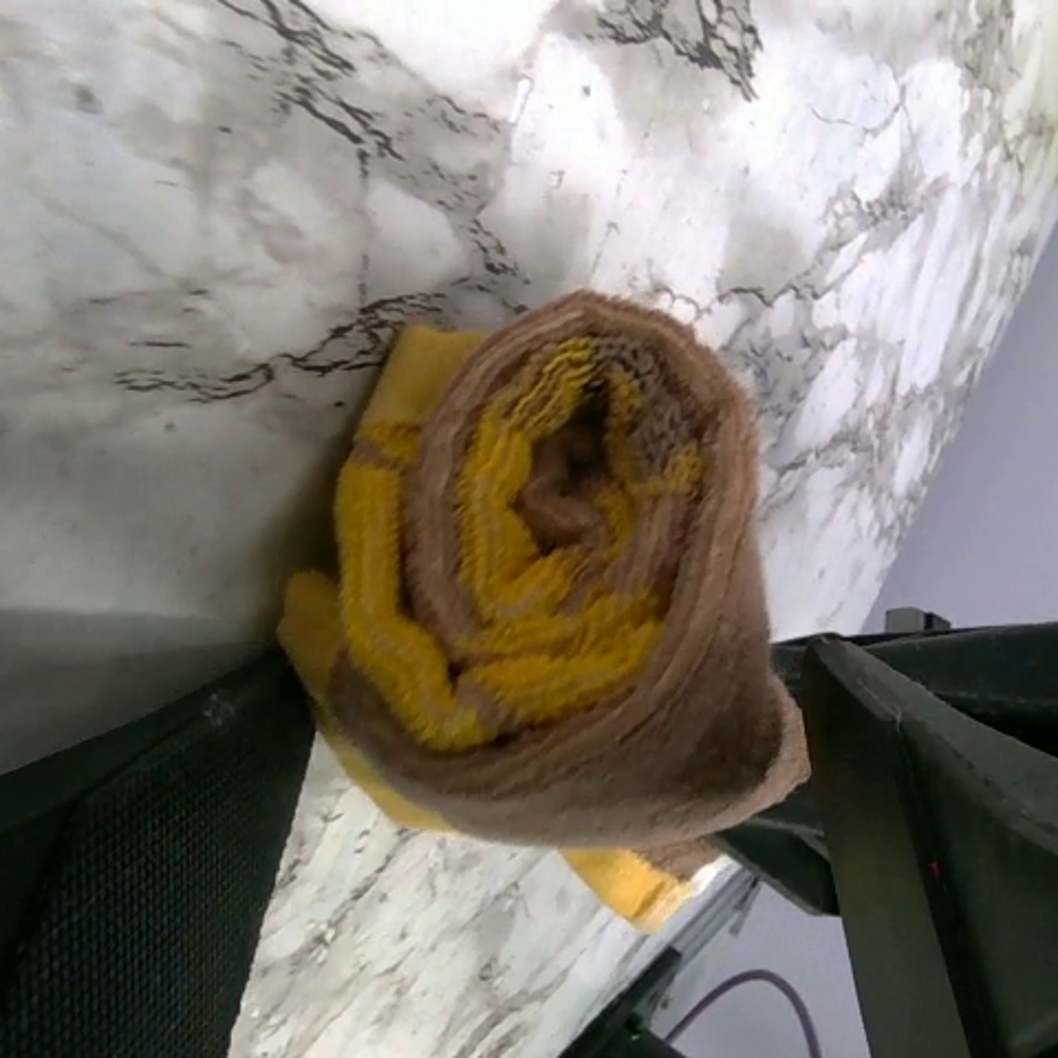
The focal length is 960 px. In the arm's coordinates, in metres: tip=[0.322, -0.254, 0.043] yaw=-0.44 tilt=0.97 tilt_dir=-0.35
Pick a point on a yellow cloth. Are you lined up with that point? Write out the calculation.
Yellow cloth: at (329, 607)
Spot straight below the gripper: (554, 659)
Offset right in the image: about -0.021 m
Offset up in the image: about 0.017 m
Image right, in the arm's axes = (cos(yaw), sin(yaw)) = (cos(-0.44), sin(-0.44)) = (0.905, -0.426)
Image up, in the arm's axes = (-sin(yaw), cos(yaw)) = (0.426, 0.905)
Move = offset right * image right + offset up * image up = -0.021 * (0.905, -0.426) + 0.017 * (0.426, 0.905) = (-0.012, 0.024) m
Goal = tip + move = (0.322, -0.254) + (-0.012, 0.024) = (0.310, -0.230) m
Length of the move = sqrt((-0.012)^2 + 0.024^2) = 0.027 m
Lined up (within 0.02 m)? 0.027 >= 0.02, so no
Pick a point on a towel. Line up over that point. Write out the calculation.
Towel: at (556, 710)
Spot straight below the gripper: (554, 659)
Offset right in the image: about -0.022 m
Offset up in the image: about 0.026 m, ignoring height (the point only appears below the landing spot because of the viewpoint)
Image right, in the arm's axes = (cos(yaw), sin(yaw)) = (cos(-0.44), sin(-0.44)) = (0.905, -0.426)
Image up, in the arm's axes = (-sin(yaw), cos(yaw)) = (0.426, 0.905)
Move = offset right * image right + offset up * image up = -0.022 * (0.905, -0.426) + 0.026 * (0.426, 0.905) = (-0.009, 0.033) m
Goal = tip + move = (0.322, -0.254) + (-0.009, 0.033) = (0.313, -0.221) m
Length of the move = sqrt((-0.009)^2 + 0.033^2) = 0.034 m
Lined up to begin with (within 0.02 m)? 0.034 >= 0.02, so no
